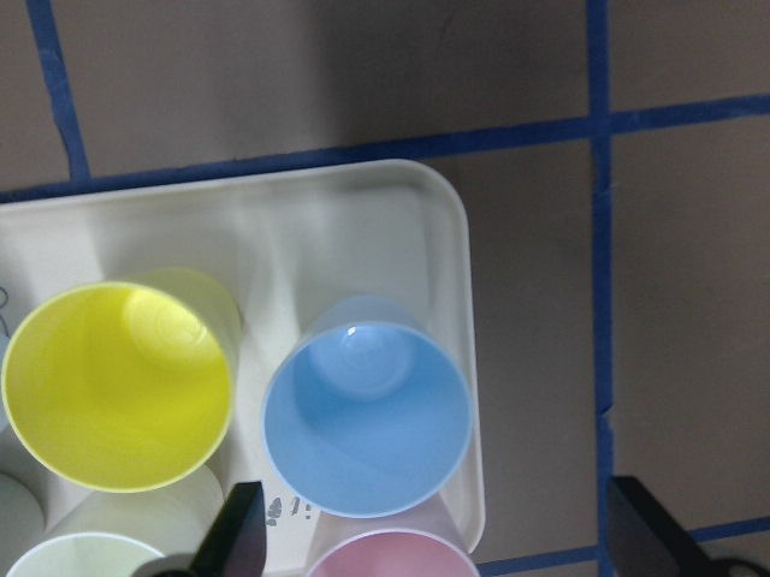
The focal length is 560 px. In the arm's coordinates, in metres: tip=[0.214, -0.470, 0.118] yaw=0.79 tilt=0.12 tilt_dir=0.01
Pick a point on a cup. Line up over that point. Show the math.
Cup: pixel (118, 373)
Where the gripper would land: (394, 359)
Gap right in the image ≈ -0.122 m
Gap up in the image ≈ 0.008 m, ignoring height (the point only appears below the landing spot because of the viewpoint)
Image right, in the arm's axes = (cos(yaw), sin(yaw)) = (cos(0.79), sin(0.79)) = (0.704, 0.710)
Image up, in the arm's axes = (-sin(yaw), cos(yaw)) = (-0.710, 0.704)
Move = gap right * image right + gap up * image up = -0.122 * (0.704, 0.710) + 0.008 * (-0.710, 0.704) = (-0.092, -0.081) m
New position = tip + move = (0.214, -0.470) + (-0.092, -0.081) = (0.122, -0.551) m
Length of the move = sqrt((-0.092)^2 + (-0.081)^2) = 0.123 m
Lined up already (within 0.02 m)? 0.123 >= 0.02, so no
